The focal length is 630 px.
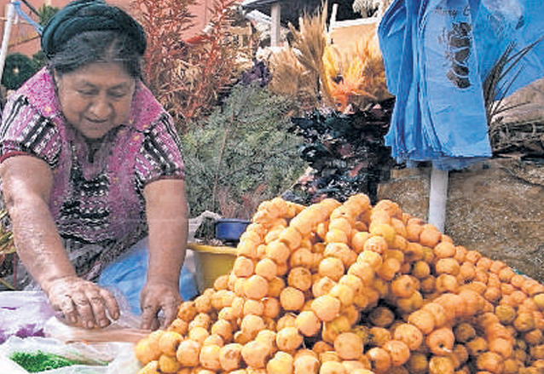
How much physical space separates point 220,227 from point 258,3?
1012mm

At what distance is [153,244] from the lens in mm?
1844

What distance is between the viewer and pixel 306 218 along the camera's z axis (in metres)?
1.36

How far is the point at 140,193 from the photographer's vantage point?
205 cm

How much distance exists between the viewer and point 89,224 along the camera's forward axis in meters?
2.09

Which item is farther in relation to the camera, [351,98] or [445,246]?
[351,98]

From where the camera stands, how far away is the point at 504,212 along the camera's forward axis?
7.79 feet

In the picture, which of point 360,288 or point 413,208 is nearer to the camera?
point 360,288

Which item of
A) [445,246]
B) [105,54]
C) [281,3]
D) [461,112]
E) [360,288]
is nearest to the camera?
[360,288]

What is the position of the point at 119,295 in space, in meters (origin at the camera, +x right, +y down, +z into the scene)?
(-0.47, 0.33, 1.92)

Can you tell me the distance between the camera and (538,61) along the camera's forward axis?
95.4 inches

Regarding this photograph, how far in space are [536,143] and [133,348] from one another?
1.79 metres

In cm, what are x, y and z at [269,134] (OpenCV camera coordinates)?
(-1, -22, 258)

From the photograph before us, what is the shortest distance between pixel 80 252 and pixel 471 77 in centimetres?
146

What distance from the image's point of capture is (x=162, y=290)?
68.1 inches

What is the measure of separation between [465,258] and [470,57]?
81cm

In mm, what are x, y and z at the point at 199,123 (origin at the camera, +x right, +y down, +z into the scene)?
(-261, -229, 2275)

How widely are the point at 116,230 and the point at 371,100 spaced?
1.32 m

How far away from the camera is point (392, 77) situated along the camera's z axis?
7.57 feet

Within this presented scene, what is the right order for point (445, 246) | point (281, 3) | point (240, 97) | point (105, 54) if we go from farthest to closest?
point (281, 3), point (240, 97), point (105, 54), point (445, 246)

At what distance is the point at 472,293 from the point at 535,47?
1.42 meters

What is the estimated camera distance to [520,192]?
238cm
